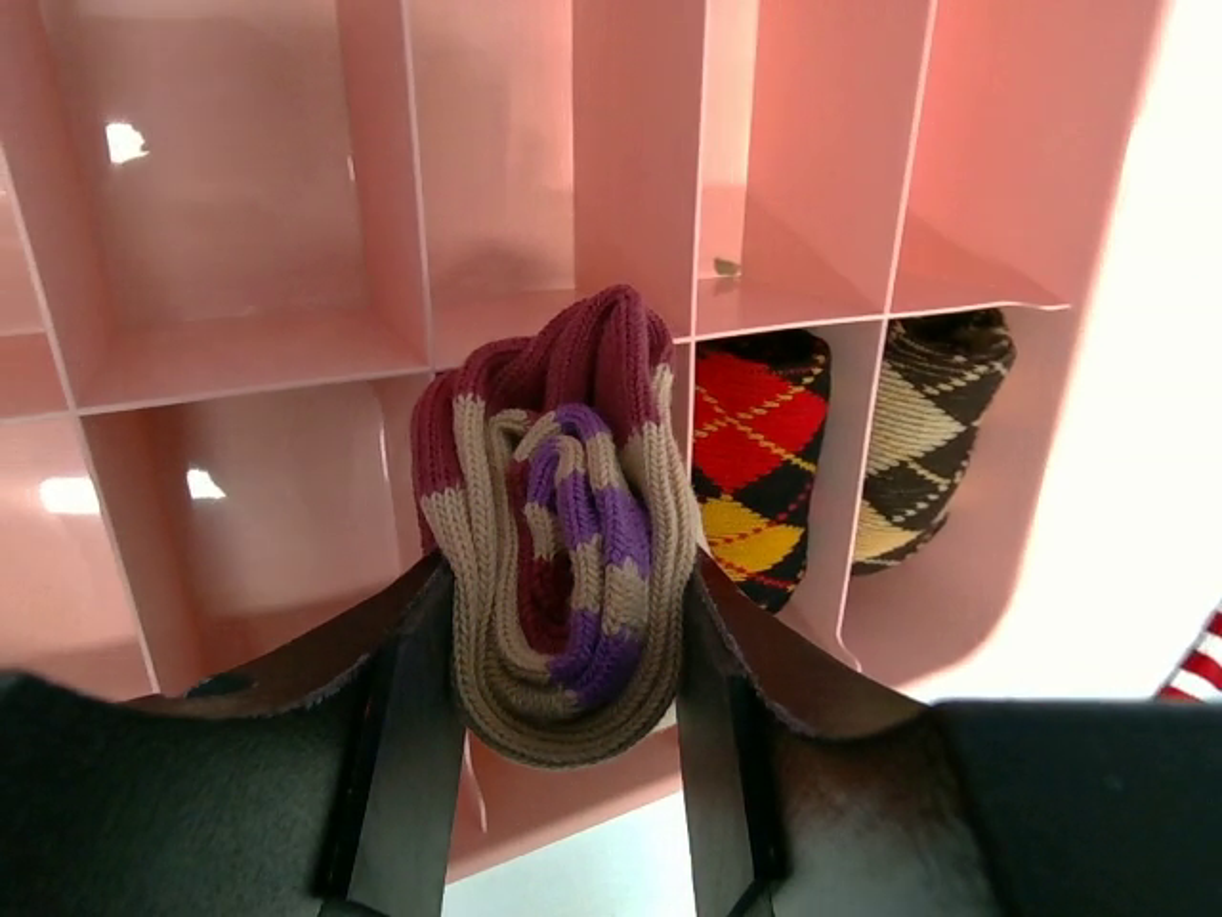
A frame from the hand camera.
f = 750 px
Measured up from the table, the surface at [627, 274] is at 3.3 cm.
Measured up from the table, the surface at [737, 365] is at 5.9 cm.
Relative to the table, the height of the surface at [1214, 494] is 0.0 cm.
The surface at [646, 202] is 4.2 cm above the table.
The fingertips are 8.9 cm off the table.
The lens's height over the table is 20.8 cm.
